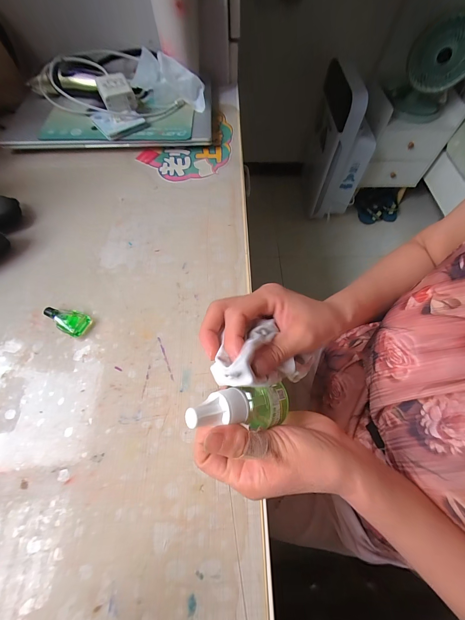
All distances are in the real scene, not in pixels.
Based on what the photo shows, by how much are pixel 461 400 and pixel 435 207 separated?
1497mm

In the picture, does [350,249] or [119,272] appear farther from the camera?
[350,249]

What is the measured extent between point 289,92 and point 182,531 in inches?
68.02

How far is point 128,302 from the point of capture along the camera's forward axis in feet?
1.02

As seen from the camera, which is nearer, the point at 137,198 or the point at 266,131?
the point at 137,198

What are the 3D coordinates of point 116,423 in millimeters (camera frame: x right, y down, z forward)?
(-113, 110, 250)

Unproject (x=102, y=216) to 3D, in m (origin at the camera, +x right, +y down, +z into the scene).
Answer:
(-0.187, -0.134, 0.371)

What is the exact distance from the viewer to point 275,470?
0.591ft

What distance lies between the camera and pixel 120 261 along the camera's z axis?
1.118 feet

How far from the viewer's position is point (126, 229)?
363 mm

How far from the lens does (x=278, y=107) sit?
1.35m

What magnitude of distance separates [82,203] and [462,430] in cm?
50.0

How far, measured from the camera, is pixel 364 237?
135.3 cm

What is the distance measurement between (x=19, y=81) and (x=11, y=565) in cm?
67.2

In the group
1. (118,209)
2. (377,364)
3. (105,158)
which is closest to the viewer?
(377,364)

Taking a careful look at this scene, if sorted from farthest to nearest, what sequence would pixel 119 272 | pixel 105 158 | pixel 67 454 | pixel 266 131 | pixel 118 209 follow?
pixel 266 131 > pixel 105 158 > pixel 118 209 > pixel 119 272 > pixel 67 454

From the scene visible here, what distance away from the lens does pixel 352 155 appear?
107.8cm

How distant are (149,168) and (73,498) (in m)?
0.44

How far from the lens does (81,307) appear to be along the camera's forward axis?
0.31 metres

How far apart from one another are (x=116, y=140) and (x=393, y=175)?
1.30 meters

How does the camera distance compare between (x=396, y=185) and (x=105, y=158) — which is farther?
(x=396, y=185)

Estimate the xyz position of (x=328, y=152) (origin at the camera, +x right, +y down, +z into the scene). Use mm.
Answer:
(395, -648, 1061)

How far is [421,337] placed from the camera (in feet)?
0.73
